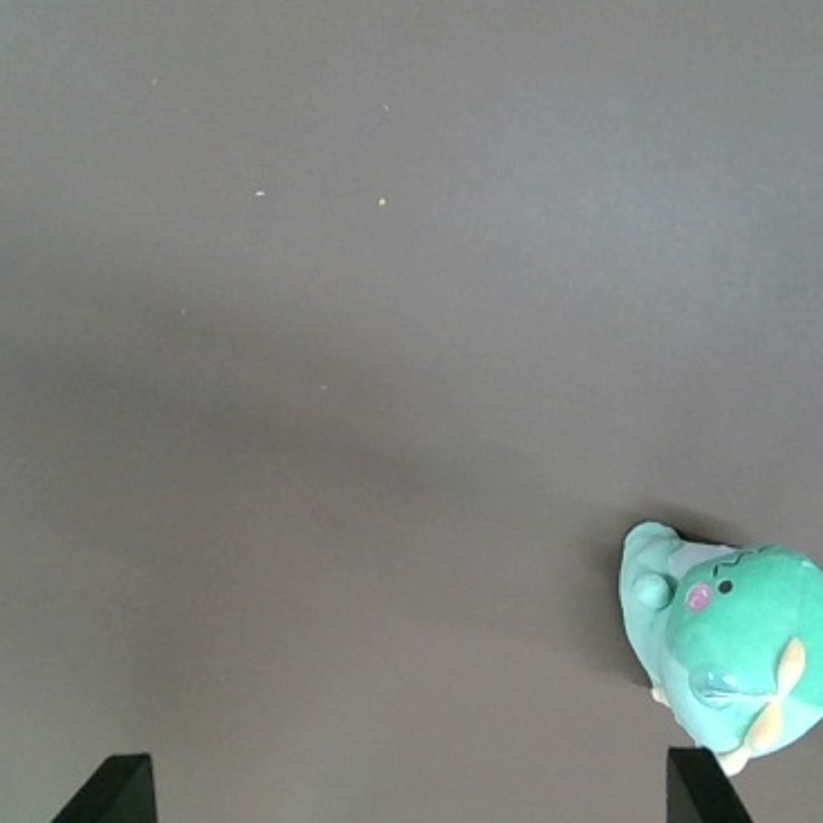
In this image, is the green plush dinosaur at (743, 642) less than 500 mm from the tips of the fingers?
yes
